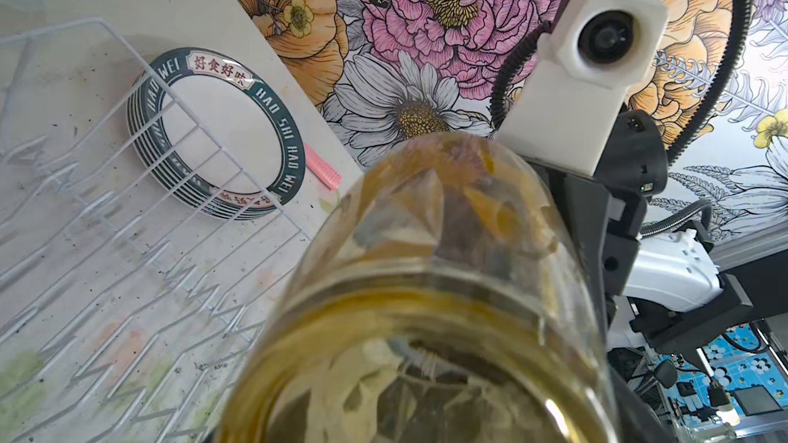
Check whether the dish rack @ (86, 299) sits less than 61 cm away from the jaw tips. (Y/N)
Y
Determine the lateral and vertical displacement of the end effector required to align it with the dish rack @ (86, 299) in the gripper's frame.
left by 27.7 cm and down by 13.9 cm
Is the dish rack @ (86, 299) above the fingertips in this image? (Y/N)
Y
